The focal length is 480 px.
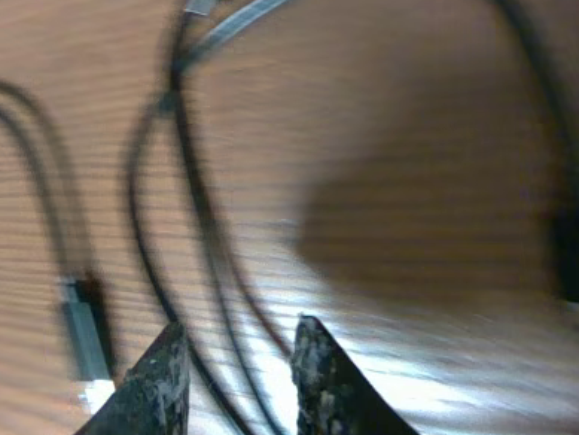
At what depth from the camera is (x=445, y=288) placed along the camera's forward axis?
12.7 cm

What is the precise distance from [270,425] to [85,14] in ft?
0.479

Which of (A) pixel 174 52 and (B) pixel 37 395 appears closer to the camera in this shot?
(A) pixel 174 52

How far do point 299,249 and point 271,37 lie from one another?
61 mm

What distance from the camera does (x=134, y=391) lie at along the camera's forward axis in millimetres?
66

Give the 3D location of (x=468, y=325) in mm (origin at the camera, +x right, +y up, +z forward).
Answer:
(44, -27, 126)

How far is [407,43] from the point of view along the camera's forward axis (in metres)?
0.128

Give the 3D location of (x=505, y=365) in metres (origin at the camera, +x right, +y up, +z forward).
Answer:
(0.051, -0.036, 0.124)

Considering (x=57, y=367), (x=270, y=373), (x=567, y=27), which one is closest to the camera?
(x=567, y=27)

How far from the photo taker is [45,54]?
162 mm

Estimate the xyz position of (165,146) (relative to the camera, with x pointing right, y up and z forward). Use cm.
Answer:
(-3.9, 2.2, 14.9)

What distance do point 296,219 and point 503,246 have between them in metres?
0.052

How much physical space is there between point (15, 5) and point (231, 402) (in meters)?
0.160

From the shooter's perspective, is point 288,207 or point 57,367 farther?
point 57,367

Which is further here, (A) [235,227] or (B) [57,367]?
(B) [57,367]

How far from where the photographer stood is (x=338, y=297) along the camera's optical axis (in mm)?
135

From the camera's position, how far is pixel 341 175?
13.4 cm

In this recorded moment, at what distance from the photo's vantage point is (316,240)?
0.136 metres

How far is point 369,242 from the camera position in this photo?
0.434 ft

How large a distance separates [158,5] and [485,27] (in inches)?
3.77

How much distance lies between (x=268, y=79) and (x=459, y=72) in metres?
0.050

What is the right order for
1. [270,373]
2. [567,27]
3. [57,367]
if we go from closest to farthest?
[567,27], [270,373], [57,367]

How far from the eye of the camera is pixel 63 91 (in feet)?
0.527
